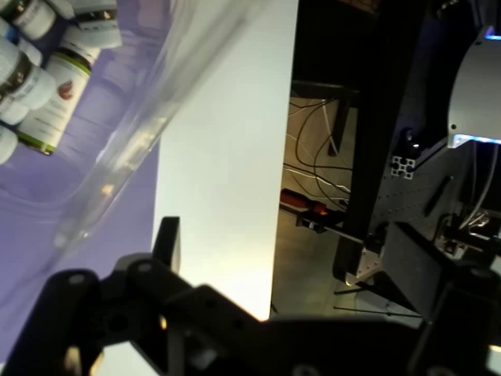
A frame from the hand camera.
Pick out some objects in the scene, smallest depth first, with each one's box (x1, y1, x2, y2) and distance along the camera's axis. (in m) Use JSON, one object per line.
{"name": "small white-capped bottle", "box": [17, 26, 101, 155], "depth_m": 0.233}
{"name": "red screwdriver", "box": [280, 189, 328, 215], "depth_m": 0.653}

